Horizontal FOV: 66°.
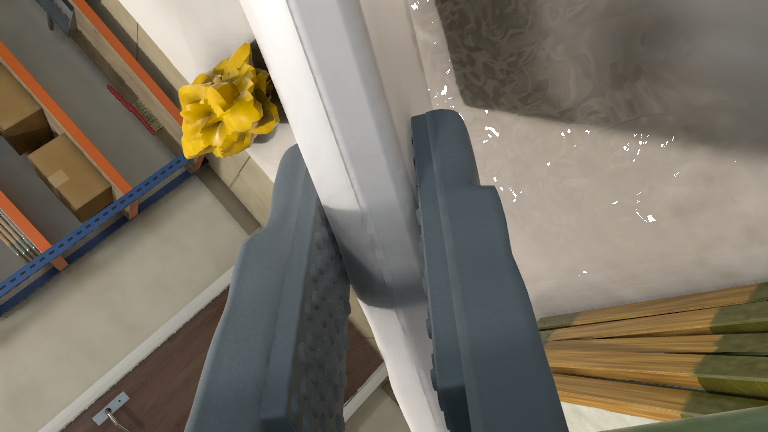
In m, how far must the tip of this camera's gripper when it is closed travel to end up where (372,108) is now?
0.06

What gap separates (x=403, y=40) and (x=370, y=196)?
92mm

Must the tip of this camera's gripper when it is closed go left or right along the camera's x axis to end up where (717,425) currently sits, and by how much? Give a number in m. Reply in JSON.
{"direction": "right", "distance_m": 0.026}

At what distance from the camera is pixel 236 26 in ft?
1.64

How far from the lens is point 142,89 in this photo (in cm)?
244.5

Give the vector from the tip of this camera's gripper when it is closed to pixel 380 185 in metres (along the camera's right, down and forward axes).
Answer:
(0.000, 0.015, -0.050)

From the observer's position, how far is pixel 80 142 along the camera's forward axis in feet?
7.39

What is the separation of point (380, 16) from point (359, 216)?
0.126 ft

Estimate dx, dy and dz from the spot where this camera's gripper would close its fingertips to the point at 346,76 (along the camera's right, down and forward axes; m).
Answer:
(-0.005, 0.000, -0.061)

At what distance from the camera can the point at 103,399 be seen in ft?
7.90

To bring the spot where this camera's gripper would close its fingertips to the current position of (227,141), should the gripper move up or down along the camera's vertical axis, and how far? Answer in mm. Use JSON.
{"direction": "up", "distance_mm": 52}

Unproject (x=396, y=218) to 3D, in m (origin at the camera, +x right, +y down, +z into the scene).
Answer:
(0.002, 0.000, 0.099)

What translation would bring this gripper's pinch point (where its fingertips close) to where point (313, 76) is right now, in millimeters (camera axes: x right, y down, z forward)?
(-9, 0, -60)

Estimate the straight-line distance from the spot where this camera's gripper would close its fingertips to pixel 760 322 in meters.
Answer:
0.22

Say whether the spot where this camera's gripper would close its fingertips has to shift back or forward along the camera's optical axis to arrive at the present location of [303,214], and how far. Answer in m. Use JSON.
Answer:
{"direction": "back", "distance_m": 0.040}

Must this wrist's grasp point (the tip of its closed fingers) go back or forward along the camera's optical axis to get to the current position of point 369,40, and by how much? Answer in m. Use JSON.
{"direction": "back", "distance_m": 0.062}

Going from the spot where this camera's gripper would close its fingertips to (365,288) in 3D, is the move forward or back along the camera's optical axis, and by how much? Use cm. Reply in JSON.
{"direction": "back", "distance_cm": 3.3}

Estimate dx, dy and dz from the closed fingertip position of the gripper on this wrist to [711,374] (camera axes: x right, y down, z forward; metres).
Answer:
(0.146, 0.090, 0.116)

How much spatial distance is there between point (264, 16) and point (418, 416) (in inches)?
3.71

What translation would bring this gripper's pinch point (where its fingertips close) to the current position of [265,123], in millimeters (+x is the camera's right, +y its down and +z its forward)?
(-102, -60, 364)
